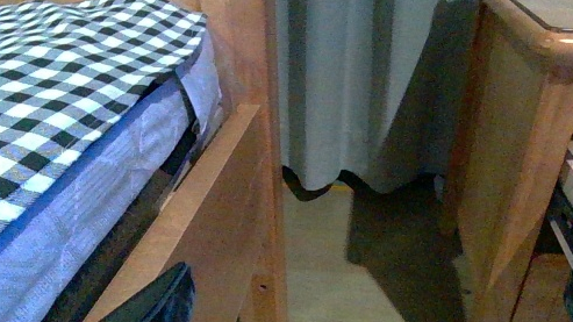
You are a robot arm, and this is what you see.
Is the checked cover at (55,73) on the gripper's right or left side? Left
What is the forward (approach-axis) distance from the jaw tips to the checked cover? About 189 mm
